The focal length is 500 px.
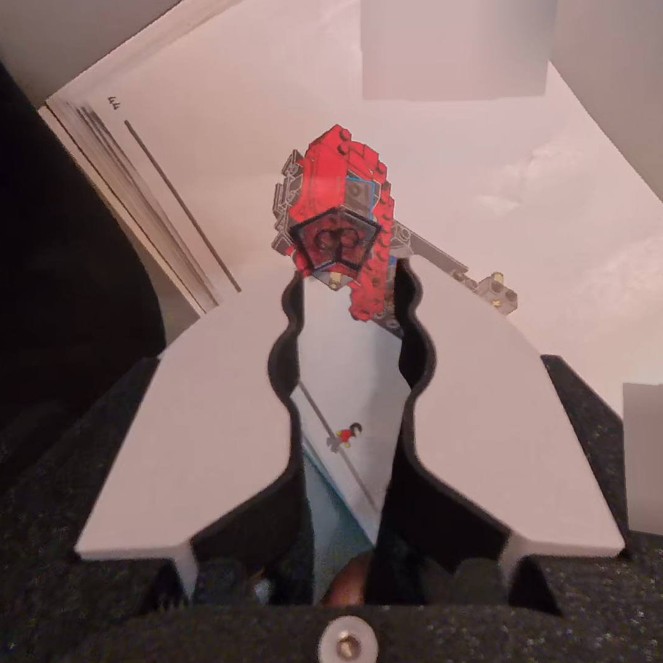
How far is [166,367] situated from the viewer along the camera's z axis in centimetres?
9.4

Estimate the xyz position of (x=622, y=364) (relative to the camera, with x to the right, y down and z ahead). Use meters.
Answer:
(0.090, 0.009, 0.149)

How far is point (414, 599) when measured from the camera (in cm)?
14.3

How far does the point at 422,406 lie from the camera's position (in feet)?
0.27

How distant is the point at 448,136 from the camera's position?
0.15 meters

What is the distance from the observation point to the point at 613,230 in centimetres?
15.0

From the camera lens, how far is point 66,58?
0.515 feet

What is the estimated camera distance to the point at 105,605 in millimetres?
61

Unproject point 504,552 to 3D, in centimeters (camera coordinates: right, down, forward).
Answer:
(2.2, 2.8, 6.4)

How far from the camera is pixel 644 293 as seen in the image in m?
0.15

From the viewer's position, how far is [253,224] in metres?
0.15

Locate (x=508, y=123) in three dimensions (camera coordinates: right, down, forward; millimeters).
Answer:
(57, -67, 152)
